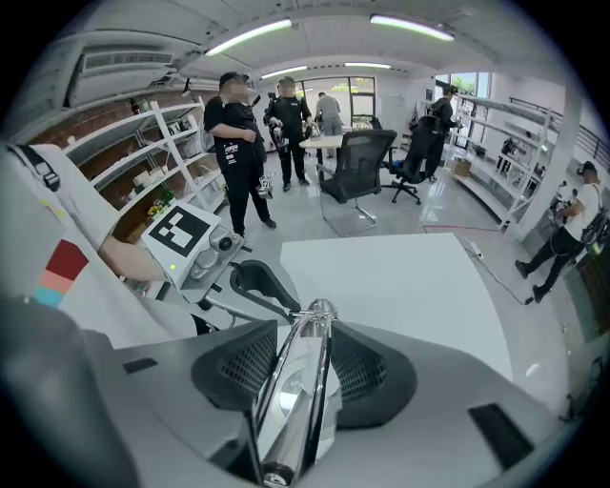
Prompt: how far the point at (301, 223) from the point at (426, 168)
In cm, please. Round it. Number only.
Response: 183

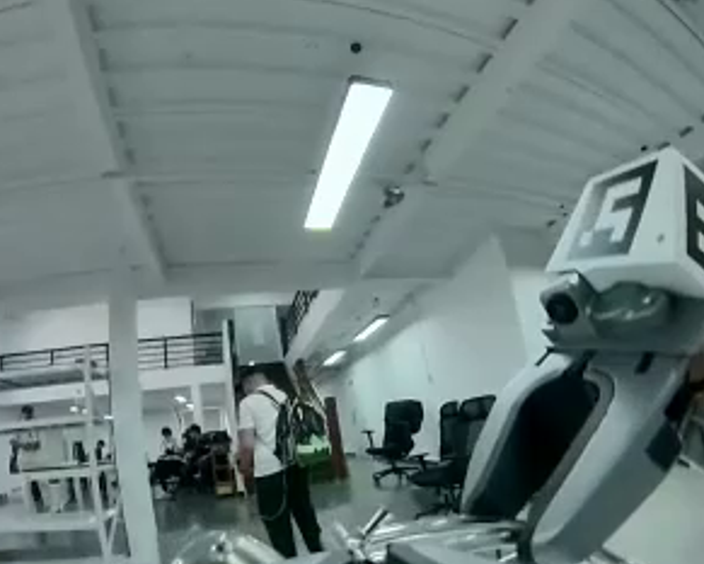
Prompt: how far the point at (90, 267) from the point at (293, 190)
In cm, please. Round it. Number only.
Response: 215

